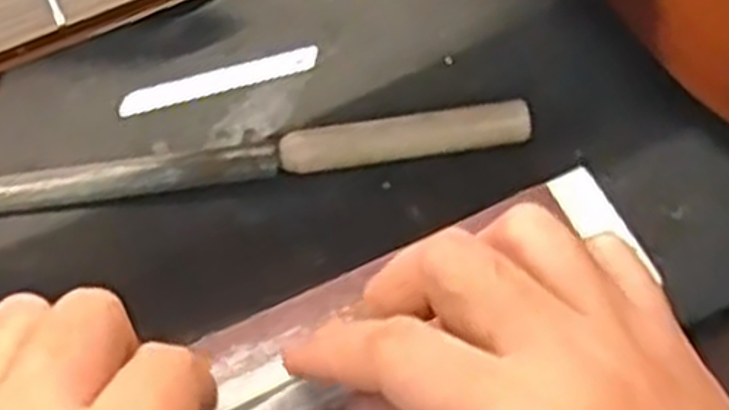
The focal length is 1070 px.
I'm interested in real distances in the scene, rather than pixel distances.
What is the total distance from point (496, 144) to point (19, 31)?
0.181 meters

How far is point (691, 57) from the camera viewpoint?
1.256ft

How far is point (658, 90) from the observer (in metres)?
0.416

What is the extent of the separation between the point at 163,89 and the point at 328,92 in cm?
6.6

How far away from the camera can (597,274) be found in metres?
0.309

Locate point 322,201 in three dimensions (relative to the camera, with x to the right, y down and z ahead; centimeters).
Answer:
(-1.6, -0.1, 39.8)

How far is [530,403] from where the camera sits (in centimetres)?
27.8

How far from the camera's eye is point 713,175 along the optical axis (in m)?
0.405

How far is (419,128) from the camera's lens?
397 millimetres

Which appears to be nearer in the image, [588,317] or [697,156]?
[588,317]

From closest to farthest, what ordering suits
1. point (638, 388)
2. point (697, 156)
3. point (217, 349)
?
point (638, 388)
point (217, 349)
point (697, 156)

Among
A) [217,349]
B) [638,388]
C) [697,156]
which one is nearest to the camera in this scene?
[638,388]

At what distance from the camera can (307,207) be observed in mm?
395

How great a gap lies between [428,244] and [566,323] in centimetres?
4.4

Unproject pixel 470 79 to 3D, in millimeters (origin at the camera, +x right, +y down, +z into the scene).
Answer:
(42, -50, 426)

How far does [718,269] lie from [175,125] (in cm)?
21.2

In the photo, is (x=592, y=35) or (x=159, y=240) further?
(x=592, y=35)

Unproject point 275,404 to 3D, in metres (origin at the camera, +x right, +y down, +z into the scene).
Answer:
(-0.029, 0.065, 0.344)

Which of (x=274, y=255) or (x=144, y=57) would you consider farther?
(x=144, y=57)

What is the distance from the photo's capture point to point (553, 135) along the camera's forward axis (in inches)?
16.24

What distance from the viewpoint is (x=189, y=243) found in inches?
15.21

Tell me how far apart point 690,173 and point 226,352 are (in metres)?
0.186

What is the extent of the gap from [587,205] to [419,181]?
65 mm
